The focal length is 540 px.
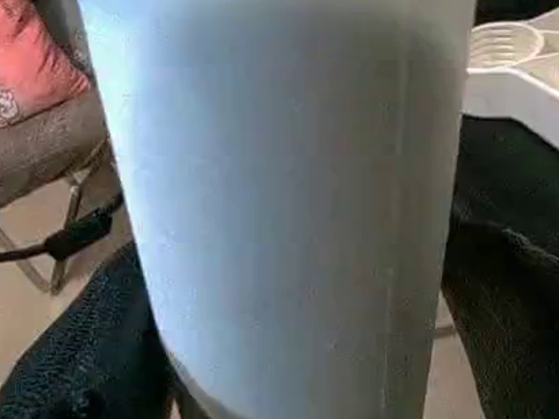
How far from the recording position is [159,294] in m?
0.08

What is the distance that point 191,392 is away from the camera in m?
0.08

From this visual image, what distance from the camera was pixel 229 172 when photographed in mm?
62

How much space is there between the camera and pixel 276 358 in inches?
2.88

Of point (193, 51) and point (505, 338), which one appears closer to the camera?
point (193, 51)

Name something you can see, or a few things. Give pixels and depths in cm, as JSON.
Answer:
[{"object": "tube", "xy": [284, 146], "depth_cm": 6.0}]

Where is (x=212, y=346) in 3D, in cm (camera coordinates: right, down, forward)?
(-0.9, 1.9, 7.4)

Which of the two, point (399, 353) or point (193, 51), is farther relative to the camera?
point (399, 353)

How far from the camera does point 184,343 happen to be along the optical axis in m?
0.08

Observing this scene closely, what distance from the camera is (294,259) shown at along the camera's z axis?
0.07m

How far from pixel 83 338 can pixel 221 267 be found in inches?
0.88

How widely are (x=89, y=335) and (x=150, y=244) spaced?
0.01 metres

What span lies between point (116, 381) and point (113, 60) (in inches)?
1.59

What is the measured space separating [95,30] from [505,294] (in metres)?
0.07

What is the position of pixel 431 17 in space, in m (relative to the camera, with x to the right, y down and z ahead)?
(0.017, -0.021, 0.059)

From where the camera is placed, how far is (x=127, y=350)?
2.89 inches

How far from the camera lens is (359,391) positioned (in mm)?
77
